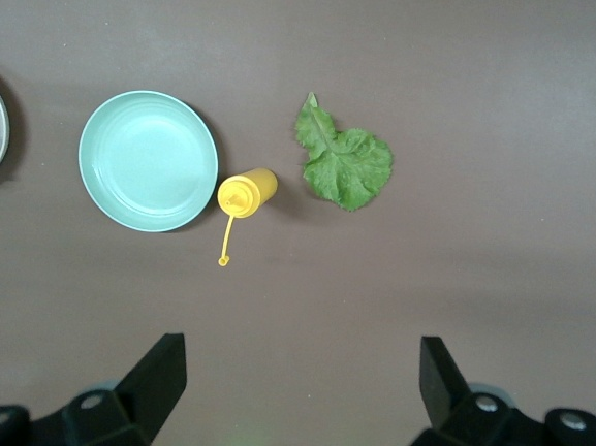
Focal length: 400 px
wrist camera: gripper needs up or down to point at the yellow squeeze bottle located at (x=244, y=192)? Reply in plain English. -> In the wrist camera frame, the gripper points at the yellow squeeze bottle located at (x=244, y=192) by going up.
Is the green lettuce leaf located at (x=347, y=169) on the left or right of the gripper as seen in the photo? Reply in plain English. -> In this image, the green lettuce leaf located at (x=347, y=169) sits on the gripper's right.
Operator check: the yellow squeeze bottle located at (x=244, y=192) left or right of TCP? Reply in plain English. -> To center on the yellow squeeze bottle located at (x=244, y=192), the arm must translate left.
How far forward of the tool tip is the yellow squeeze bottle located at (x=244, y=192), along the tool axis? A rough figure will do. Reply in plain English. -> To be level with the yellow squeeze bottle located at (x=244, y=192), the gripper must still advance 27 centimeters.
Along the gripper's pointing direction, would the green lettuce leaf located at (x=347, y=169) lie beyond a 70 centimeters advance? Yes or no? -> no
